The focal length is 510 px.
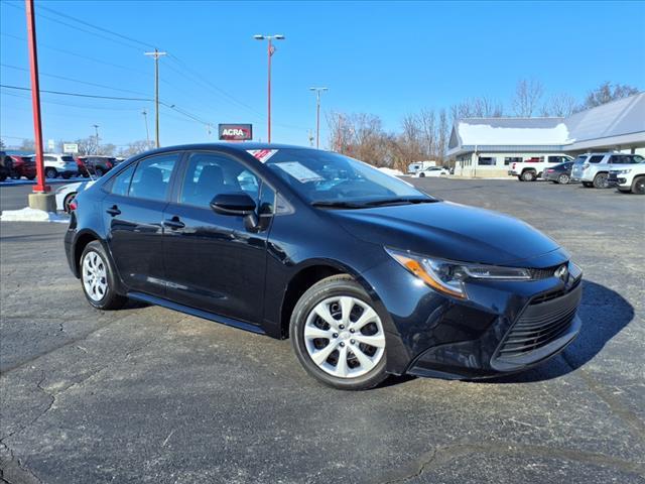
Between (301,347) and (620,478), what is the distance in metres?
1.84

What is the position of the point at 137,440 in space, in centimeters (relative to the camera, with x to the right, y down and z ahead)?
(-99, 106, 274)

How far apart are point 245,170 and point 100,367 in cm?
177

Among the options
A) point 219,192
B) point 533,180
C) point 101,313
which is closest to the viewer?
point 219,192

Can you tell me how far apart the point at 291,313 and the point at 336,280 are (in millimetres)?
485

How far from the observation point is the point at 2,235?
32.7 feet

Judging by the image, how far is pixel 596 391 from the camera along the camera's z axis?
128 inches

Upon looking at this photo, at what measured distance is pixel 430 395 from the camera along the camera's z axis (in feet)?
10.5

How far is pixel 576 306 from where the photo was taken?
3.45 metres

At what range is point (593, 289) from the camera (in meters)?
5.55

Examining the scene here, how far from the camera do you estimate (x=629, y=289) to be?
560cm

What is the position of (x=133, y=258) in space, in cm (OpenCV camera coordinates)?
(-164, 14, 445)

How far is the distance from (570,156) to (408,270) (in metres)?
56.5

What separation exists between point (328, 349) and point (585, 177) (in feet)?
87.6

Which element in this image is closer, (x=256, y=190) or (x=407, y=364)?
(x=407, y=364)

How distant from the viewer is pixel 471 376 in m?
2.89

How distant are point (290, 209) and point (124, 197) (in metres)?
2.00

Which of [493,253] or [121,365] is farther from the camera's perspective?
[121,365]

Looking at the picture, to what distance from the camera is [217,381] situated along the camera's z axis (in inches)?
135

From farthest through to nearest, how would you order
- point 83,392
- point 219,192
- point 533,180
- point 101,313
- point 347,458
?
point 533,180
point 101,313
point 219,192
point 83,392
point 347,458

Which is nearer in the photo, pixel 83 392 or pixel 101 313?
pixel 83 392

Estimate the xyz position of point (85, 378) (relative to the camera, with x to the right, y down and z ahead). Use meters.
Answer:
(-1.62, 0.93, 3.50)

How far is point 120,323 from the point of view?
15.3ft
